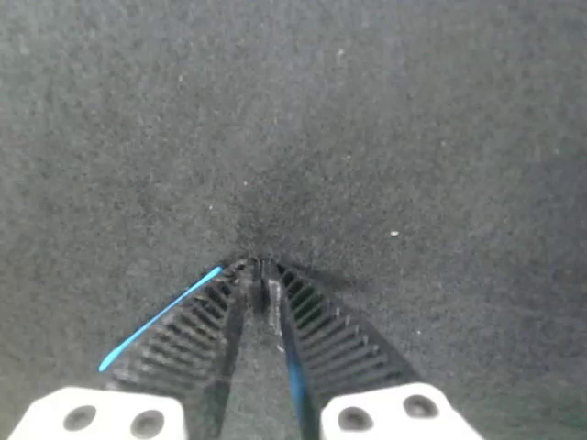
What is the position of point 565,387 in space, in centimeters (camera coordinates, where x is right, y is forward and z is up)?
(8.8, 13.2, -5.5)

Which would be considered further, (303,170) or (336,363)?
(303,170)

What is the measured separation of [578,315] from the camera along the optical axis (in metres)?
0.124

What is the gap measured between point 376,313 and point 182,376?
0.066 m

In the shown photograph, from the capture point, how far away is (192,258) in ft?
0.408

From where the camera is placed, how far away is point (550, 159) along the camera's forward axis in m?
0.110

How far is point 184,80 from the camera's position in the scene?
0.108m

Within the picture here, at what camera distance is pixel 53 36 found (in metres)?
0.106

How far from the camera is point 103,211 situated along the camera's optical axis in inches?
4.75

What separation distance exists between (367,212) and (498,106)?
0.140 ft

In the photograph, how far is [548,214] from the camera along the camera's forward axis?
0.115m

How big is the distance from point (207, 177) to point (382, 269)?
5.8 cm

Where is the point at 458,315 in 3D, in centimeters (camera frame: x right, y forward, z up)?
(5.1, 12.7, -3.1)

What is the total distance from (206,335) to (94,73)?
7.3 centimetres

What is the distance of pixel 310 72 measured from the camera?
0.106 metres

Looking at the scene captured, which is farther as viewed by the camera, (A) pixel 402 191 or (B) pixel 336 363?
(A) pixel 402 191

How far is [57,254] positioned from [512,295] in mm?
136

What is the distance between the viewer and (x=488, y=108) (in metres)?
0.107

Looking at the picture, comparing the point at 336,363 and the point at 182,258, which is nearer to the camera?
the point at 336,363

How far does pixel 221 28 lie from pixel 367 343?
83mm

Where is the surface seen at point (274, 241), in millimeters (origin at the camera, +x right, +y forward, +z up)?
(-4, 122, -8)
